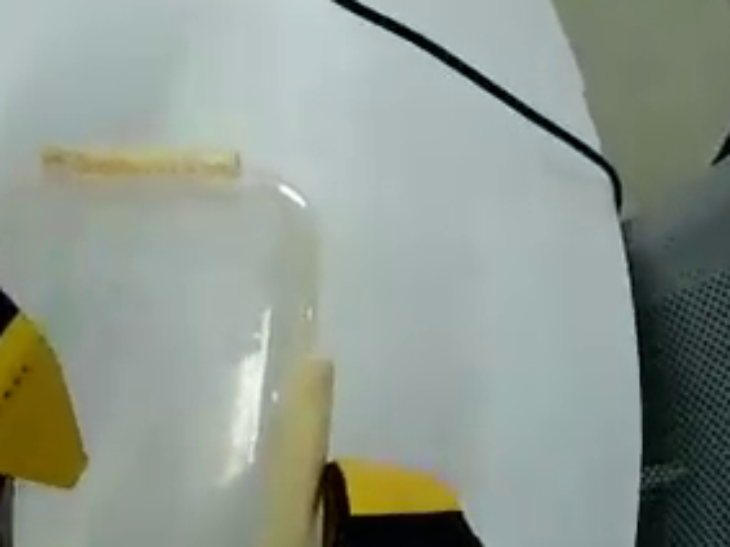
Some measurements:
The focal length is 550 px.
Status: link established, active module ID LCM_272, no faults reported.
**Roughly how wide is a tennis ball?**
A tennis ball is about 6.7 centimetres across.

**How far into the scene is the point at x=91, y=68, counting from the camera (centimetres)?**
25.5

**Estimate how far the white worktop seen at x=233, y=27 lies from the point at x=581, y=323 in the physical scene. Answer in centimetres.**
23.5

**Tell me if the white worktop seen at x=233, y=27 is nearer to the camera than 61 centimeters. Return a boolean.**
true

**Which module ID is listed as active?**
LCM_272

**Could you check which is nearer to the camera, the point at x=292, y=403 or the point at x=202, y=83?**
point at x=292, y=403

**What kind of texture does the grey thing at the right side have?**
A fine mesh pattern

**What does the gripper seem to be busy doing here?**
Handling a pale yellow stick-like piece

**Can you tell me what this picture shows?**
A gripper with yellow and black fingers is over a white table with a clear, rounded-corner object, pale yellow strips and a black cable.

